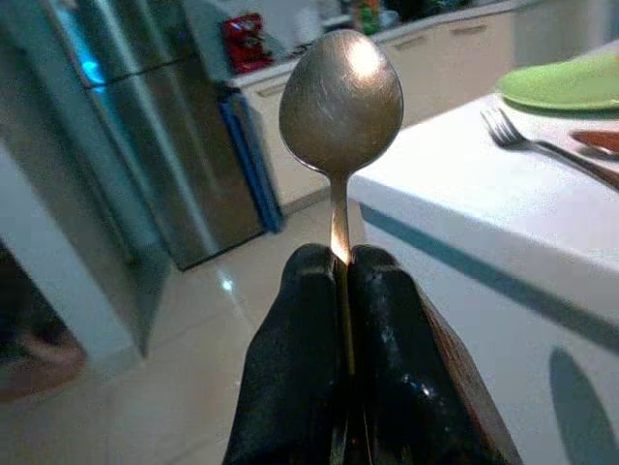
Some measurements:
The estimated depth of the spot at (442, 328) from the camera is 66 mm.
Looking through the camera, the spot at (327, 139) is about 127 mm away.
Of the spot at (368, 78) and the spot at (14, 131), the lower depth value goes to the spot at (368, 78).
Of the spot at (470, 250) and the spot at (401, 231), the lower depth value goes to the spot at (470, 250).
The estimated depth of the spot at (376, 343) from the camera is 65 mm.
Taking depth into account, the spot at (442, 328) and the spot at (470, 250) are 205 mm apart.
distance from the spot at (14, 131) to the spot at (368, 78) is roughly 1306 mm
